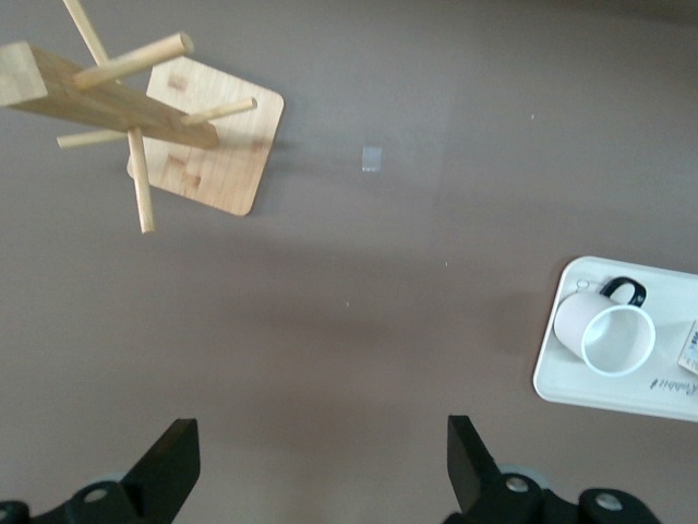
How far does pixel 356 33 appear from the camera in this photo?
20.36 inches

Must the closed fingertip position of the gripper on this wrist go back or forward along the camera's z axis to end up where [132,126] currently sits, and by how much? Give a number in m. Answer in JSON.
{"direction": "forward", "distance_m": 0.147}

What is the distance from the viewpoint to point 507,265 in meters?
0.587

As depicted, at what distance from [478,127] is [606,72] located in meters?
0.179

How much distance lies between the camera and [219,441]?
0.620 metres

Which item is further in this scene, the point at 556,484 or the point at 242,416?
the point at 556,484

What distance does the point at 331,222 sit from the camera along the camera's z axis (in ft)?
1.845

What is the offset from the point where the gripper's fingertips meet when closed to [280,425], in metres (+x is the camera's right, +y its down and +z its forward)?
(-0.095, 0.170, 0.455)

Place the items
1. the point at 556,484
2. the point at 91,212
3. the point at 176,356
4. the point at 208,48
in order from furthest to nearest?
the point at 556,484, the point at 176,356, the point at 91,212, the point at 208,48

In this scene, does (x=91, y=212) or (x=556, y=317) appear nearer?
(x=91, y=212)

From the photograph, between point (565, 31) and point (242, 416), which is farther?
point (242, 416)

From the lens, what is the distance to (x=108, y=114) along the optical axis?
268mm

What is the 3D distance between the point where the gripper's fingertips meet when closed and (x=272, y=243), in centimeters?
42.3

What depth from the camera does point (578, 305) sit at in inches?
22.55

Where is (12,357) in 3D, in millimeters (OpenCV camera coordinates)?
(-471, 126, 580)

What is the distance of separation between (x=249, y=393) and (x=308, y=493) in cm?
18.9

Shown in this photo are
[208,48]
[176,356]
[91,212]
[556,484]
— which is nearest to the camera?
[208,48]

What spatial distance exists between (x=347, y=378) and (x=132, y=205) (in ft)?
1.224

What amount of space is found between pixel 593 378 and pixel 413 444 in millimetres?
287

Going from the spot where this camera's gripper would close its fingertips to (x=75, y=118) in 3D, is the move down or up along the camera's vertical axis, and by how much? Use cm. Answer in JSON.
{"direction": "up", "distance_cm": 15.3}

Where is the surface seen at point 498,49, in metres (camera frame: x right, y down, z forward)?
(0.184, -0.273, 0.528)

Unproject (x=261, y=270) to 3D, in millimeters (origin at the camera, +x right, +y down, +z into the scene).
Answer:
(-123, 5, 571)

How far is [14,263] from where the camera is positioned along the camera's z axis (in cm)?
55.4

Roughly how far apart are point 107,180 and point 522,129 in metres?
0.542

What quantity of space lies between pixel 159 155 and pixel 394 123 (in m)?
0.300

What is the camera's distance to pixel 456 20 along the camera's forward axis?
519 millimetres

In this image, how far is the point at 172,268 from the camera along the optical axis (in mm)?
565
